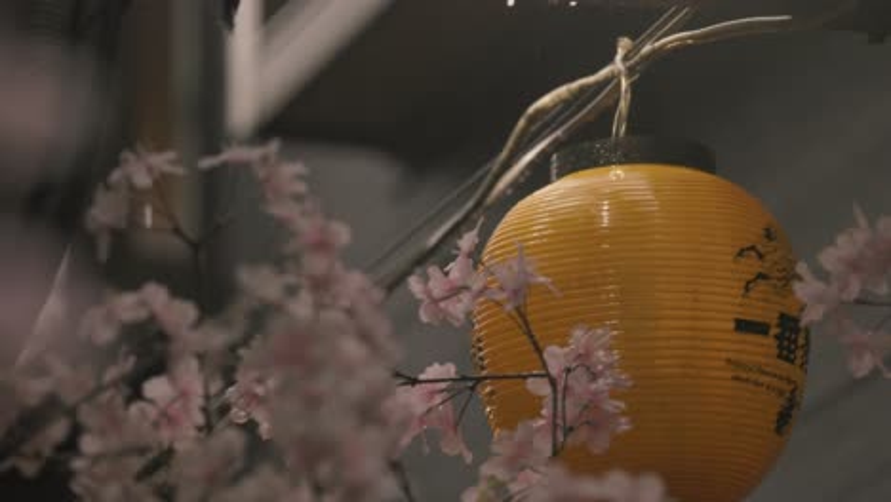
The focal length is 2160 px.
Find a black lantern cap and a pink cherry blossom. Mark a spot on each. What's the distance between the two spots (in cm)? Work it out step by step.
Black lantern cap: pixel (633, 154), depth ≈ 162.6 cm
Pink cherry blossom: pixel (583, 390), depth ≈ 142.3 cm
Offset in the image plane ≈ 17.2 cm
Depth offset = 162.6 - 142.3 = 20.3 cm
Total distance = √(offset in the image plane² + depth offset²) = √(17.2² + 20.3²) = 26.6 cm
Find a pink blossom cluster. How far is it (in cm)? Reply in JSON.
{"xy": [473, 284], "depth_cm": 152.8}
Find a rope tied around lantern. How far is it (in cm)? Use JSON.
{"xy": [623, 86], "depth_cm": 164.6}
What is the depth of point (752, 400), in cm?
154.4
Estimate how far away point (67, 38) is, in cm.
148.4
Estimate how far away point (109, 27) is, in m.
1.500
